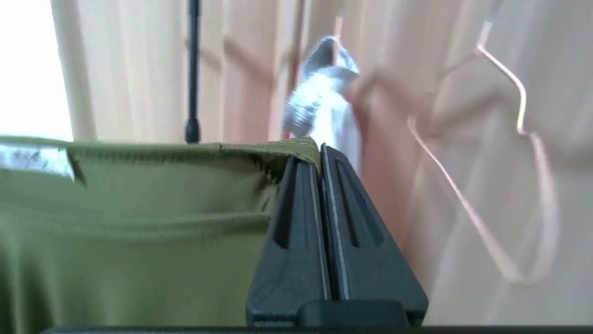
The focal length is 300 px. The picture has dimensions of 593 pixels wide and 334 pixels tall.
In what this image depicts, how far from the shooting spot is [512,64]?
0.399 metres

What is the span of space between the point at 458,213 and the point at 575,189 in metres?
0.150

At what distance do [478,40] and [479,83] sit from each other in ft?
0.196

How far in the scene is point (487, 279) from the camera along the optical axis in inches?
19.00

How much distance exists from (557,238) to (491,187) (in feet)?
0.343

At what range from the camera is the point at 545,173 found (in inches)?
15.87

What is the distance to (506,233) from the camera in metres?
0.452

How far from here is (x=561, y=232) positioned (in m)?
0.410

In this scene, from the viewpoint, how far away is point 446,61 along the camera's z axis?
0.445 meters

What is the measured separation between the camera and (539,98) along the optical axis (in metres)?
0.388

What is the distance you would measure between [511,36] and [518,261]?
12.79 inches

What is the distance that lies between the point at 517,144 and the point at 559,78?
9.3cm

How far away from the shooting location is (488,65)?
1.368 ft

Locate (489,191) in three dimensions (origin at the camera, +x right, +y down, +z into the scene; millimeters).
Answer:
(296, 33, 453)

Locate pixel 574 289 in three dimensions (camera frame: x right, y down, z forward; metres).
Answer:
(0.396, 0.169, 0.421)

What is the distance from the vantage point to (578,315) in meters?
0.426

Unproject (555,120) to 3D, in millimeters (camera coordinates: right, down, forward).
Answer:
(336, -65, 381)
